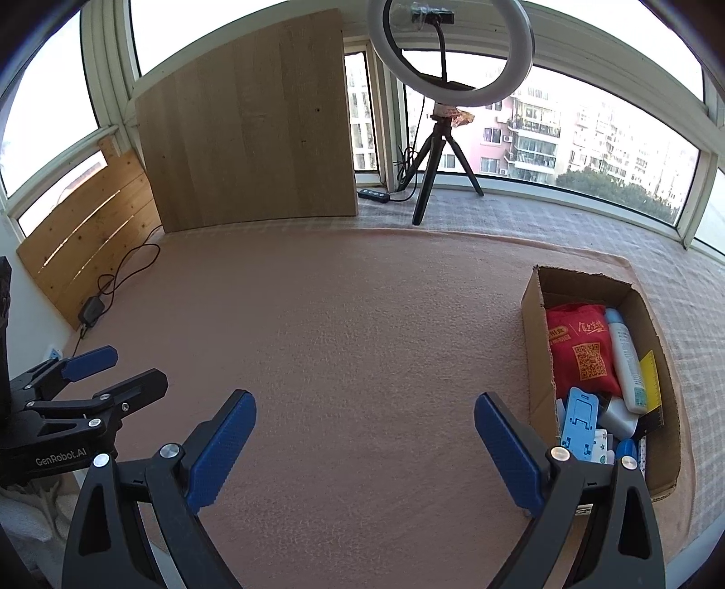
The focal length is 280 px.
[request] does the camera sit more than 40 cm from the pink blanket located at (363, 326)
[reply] No.
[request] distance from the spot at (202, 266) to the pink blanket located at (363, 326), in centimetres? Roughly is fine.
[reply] Estimated: 35 cm.
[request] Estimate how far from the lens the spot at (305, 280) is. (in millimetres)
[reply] About 394 mm from the camera.
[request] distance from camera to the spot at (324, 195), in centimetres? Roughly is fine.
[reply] Roughly 48 cm from the viewpoint.
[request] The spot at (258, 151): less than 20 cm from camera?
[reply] No.
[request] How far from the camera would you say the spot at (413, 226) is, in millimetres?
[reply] The depth is 454 mm.
